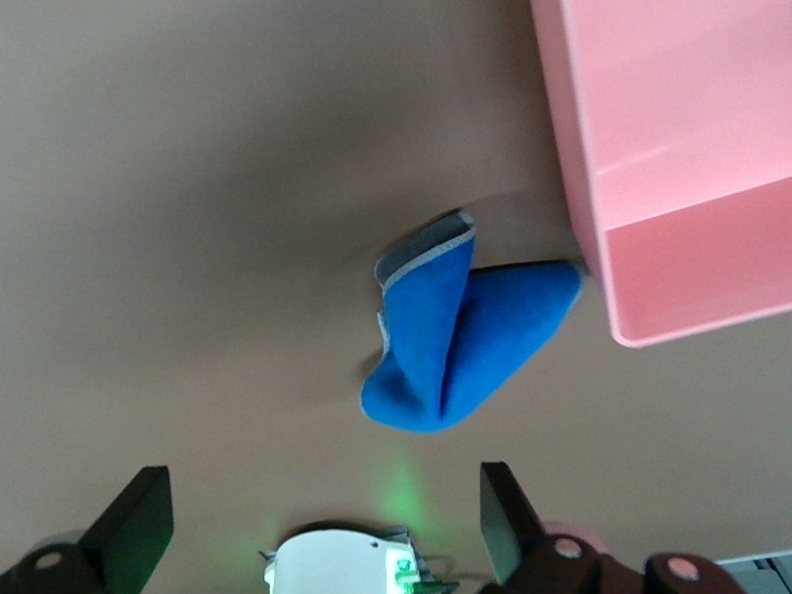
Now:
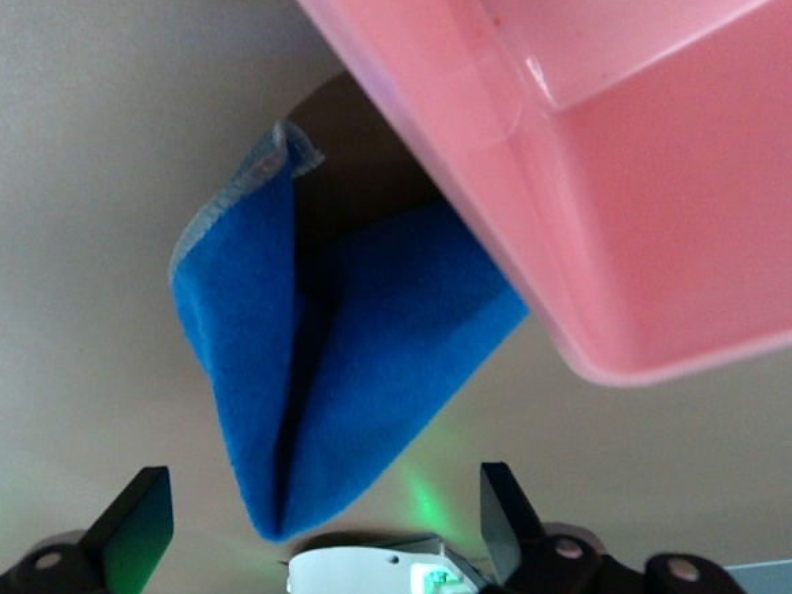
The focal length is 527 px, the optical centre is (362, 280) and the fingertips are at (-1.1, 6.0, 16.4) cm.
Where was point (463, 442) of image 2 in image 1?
[467, 442]
